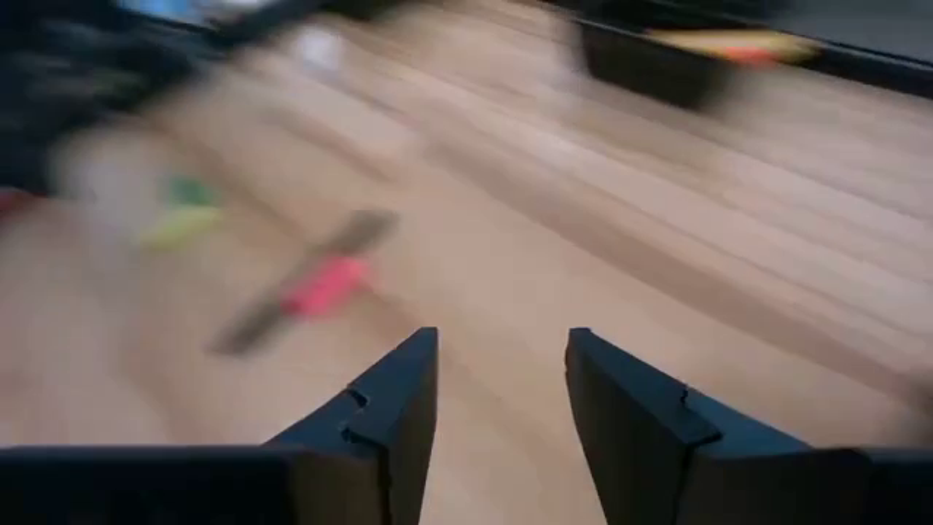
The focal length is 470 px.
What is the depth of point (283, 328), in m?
0.297
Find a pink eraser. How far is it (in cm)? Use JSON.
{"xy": [325, 289], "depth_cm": 30.4}
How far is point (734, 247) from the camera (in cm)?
29.4
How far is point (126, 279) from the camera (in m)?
0.343
